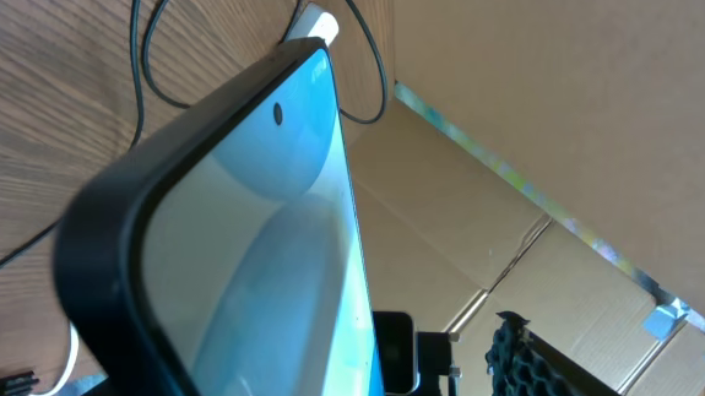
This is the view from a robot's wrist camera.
[request] Estimate the camera's range to the spot at (564, 98). Use millimeters.
[reply] 545 mm
[request] The spot at (281, 145) is how far from the camera (millimeters)?
[reply] 64 mm
[request] Would you say the spot at (625, 243) sits under 500 mm away from the camera?
[reply] no
[request] What's the depth to the spot at (32, 60) (millimeters)?
[reply] 268 mm
[request] How far away from the viewer does the spot at (141, 110) sit (millimeters)?
[reply] 369 mm
[request] What's the 3D distance the spot at (564, 98) to the spot at (281, 145) (millimeters)?
[reply] 578 mm
[request] Give an estimate of the distance between the spot at (141, 110) and the spot at (445, 19). Use millimeters.
[reply] 434 mm
